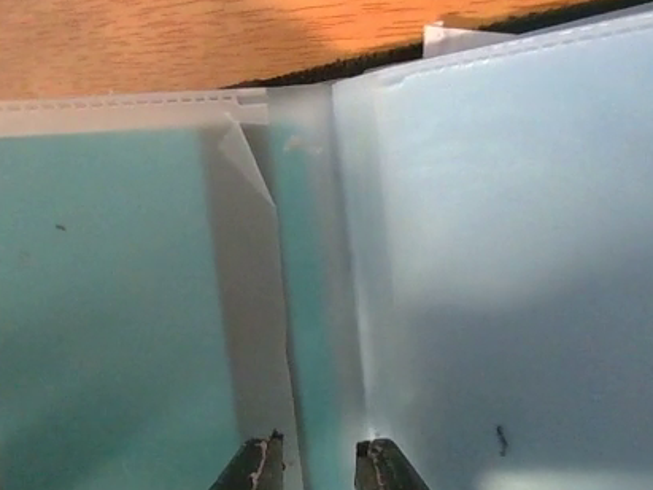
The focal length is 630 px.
(1) Which is horizontally closer to the right edge of the image, the sleeve leaf near (x=310, y=353) or the teal card near (x=83, y=353)?
Solution: the sleeve leaf
(2) Sliding the teal card near (x=83, y=353) straight sideways in the image until it meets the sleeve leaf near (x=310, y=353), which direction would it travel: left or right?
Solution: right
